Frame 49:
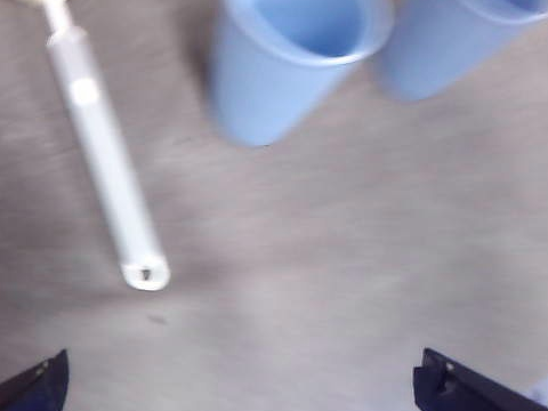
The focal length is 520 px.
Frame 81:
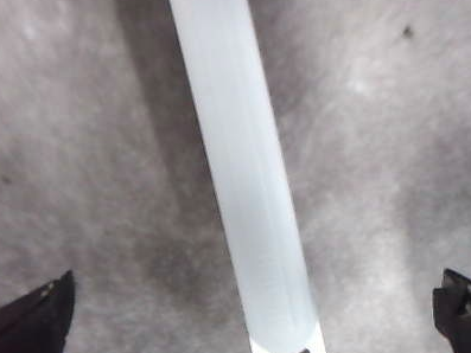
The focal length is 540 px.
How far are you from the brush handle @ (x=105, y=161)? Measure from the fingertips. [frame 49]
213 mm.
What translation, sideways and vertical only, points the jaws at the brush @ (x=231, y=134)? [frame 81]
Left by 6 mm and up by 36 mm.
